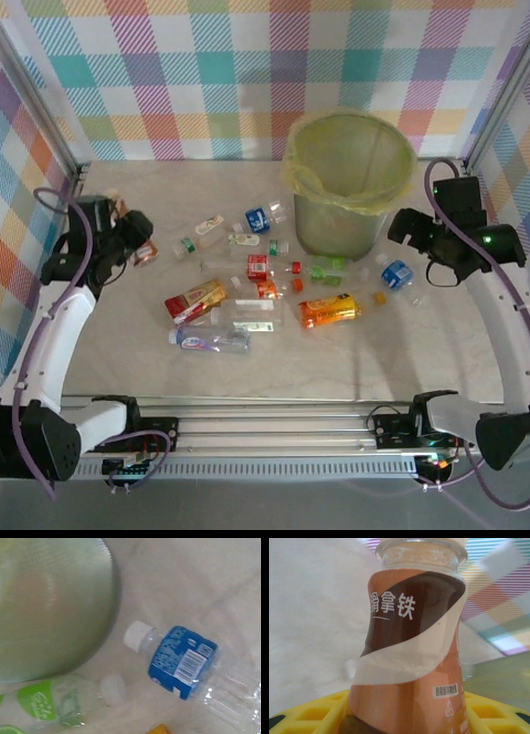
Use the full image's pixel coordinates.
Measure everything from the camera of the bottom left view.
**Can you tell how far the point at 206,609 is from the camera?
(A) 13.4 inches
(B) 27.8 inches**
(A) 13.4 inches

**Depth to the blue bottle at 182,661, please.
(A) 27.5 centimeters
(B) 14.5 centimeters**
(A) 27.5 centimeters

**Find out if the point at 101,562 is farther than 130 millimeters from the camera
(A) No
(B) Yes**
(B) Yes

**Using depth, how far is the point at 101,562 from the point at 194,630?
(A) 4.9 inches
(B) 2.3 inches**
(A) 4.9 inches

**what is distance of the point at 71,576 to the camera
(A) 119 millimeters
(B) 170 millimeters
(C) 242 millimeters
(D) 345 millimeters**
(C) 242 millimeters

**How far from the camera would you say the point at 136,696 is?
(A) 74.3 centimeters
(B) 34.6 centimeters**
(B) 34.6 centimeters

